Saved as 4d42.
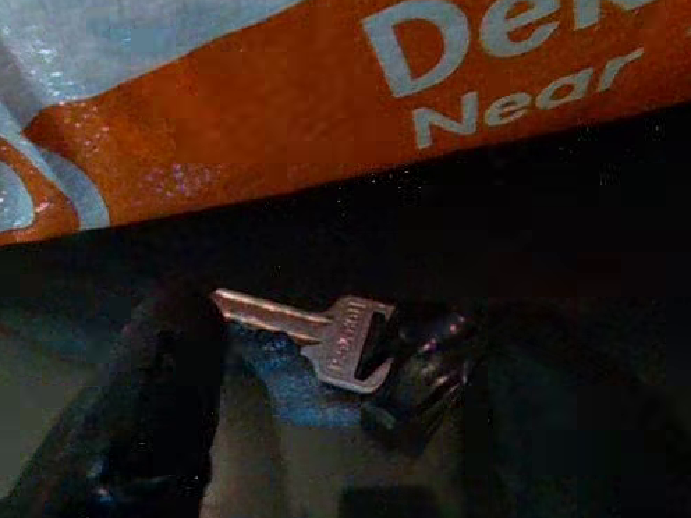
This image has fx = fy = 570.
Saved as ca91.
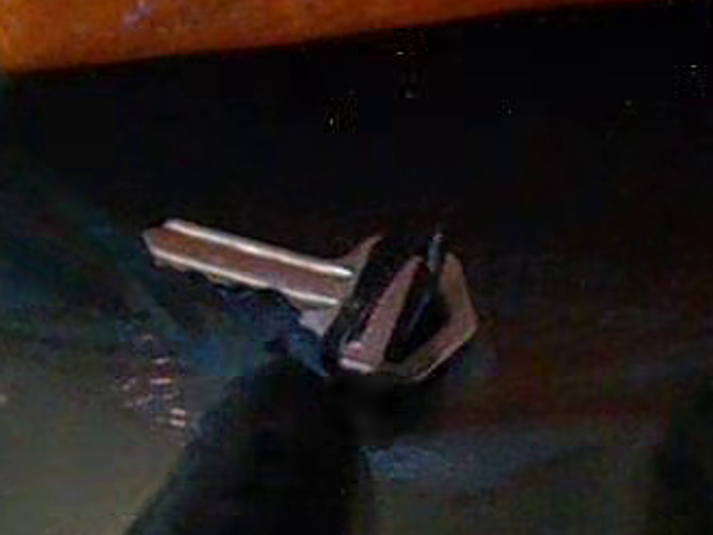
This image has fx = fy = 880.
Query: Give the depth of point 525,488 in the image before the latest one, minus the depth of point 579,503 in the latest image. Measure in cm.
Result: -4.0 centimeters
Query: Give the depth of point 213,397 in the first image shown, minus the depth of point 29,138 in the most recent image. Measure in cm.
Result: -5.5 centimeters
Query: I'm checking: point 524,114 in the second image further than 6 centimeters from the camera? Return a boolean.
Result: True
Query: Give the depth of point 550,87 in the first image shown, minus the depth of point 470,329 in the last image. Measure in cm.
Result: -2.8 centimeters
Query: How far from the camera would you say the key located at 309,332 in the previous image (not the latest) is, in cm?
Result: 11.4 centimeters
